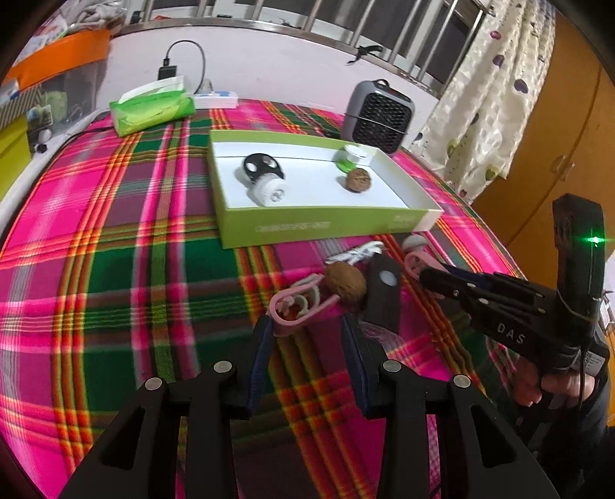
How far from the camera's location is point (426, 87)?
576mm

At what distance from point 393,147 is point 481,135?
1.857 feet

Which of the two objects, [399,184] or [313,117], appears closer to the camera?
[399,184]

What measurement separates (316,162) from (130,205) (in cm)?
22.5

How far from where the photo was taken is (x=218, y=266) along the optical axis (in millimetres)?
152

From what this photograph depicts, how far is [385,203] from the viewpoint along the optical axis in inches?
10.77

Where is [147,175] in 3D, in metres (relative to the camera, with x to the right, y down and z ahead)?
(-0.164, -0.088, 0.191)

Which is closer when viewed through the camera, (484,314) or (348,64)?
(484,314)

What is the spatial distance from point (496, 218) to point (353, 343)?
1098mm

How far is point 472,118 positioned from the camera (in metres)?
0.559

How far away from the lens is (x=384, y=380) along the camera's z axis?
7.2 cm

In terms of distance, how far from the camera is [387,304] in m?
0.144

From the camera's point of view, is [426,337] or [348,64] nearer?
[426,337]

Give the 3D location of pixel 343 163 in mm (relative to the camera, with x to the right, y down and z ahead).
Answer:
(49, -132, 298)

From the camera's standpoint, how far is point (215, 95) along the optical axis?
358mm

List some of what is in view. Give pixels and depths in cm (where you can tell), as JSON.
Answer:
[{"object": "curtain", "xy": [496, 96]}, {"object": "walnut", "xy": [346, 285], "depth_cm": 14.2}]

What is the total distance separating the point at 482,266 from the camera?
265 mm

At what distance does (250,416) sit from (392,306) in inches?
4.37
